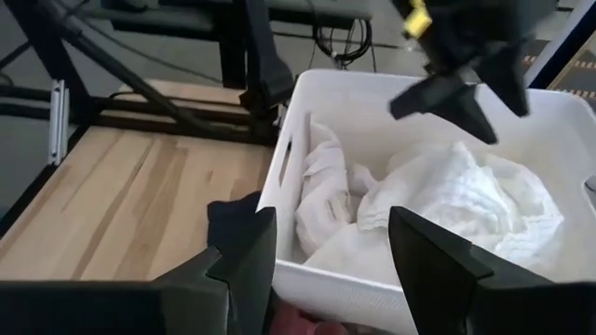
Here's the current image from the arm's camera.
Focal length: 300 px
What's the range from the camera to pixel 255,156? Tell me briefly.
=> The estimated depth of pixel 255,156 from the camera is 608 millimetres.
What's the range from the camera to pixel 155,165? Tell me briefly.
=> The estimated depth of pixel 155,165 from the camera is 569 millimetres.
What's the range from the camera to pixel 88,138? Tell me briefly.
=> The estimated depth of pixel 88,138 from the camera is 594 millimetres.
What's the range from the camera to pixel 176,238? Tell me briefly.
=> The estimated depth of pixel 176,238 from the camera is 480 millimetres.
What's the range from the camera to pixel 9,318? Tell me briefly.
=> The estimated depth of pixel 9,318 from the camera is 36 millimetres.
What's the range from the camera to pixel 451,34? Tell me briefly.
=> The estimated depth of pixel 451,34 from the camera is 273 millimetres.
